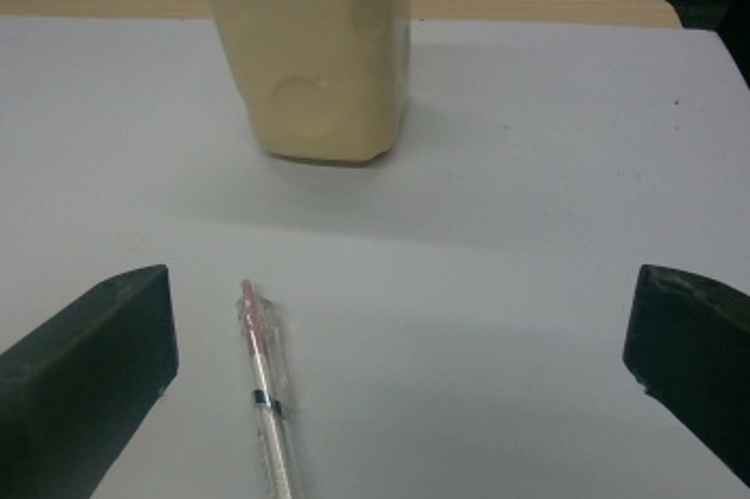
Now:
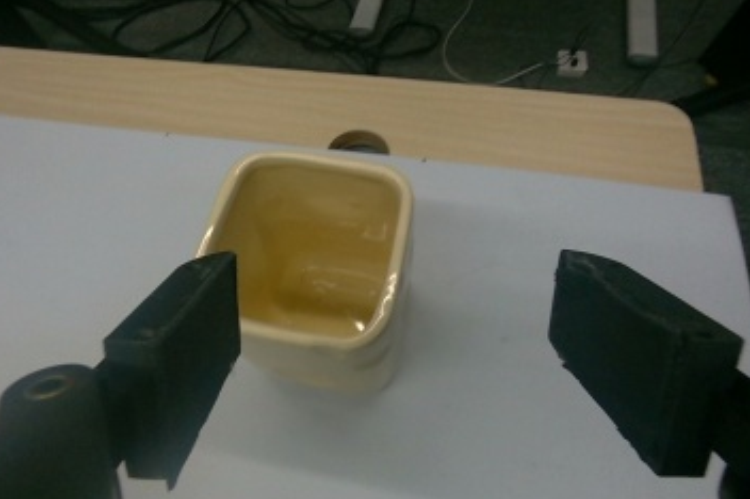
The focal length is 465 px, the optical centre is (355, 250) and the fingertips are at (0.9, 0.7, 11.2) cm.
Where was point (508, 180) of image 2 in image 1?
[502, 29]
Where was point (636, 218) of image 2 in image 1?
[624, 50]
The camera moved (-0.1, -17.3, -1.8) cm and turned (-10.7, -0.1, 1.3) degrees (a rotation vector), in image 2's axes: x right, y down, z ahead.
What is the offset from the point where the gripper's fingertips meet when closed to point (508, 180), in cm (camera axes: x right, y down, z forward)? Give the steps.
Same point in image 1: (502, 29)
Lens distortion: small
Corrected for the turn = (502, 29) rotated by (10.7, 0.1, -1.3) degrees = (514, -93)
Parallax in y = -93 - 180 = -273 px
Pixels from centre = -93 - 250 = -343 px
Depth = (focal length · move down - pixels from centre · move ahead) / parallax = (465 · (-17.3) - (-343) · (-1.8)) / (-273) = (-8044.5 - 617.4) / (-273) = -8661.9 / (-273) = 31.7 cm
Right of the camera = (x - centre x) · depth / focal length = (508 - 355) · 31.7 / 465 = 10.4 cm
Down from the camera = (y - centre y) · depth / focal length = (180 - 250) · 31.7 / 465 = -4.8 cm
Offset = (right, down, depth) - fingertips = (10.4, -4.8, 31.7) - (0.9, 0.7, 11.2) = (9.5, -5.5, 20.5) cm
Between the fingers? no
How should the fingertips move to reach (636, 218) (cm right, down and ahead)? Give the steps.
Same point in image 1: (624, 50)
Lens distortion: small
Corrected for the turn = (624, 50) rotated by (10.7, 0.1, -1.3) degrees = (648, -71)
Parallax in y = -71 - 218 = -289 px
Pixels from centre = -71 - 250 = -321 px
Depth = (focal length · move down - pixels from centre · move ahead) / parallax = (465 · (-17.3) - (-321) · (-1.8)) / (-289) = (-8044.5 - 577.8) / (-289) = -8622.3 / (-289) = 29.8 cm
Right of the camera ≈ 18.2 cm
Down from the camera ≈ -2.1 cm
Offset = (right, down, depth) - fingertips = (18.2, -2.1, 29.8) - (0.9, 0.7, 11.2) = (17.3, -2.8, 18.6) cm
Between the fingers? no
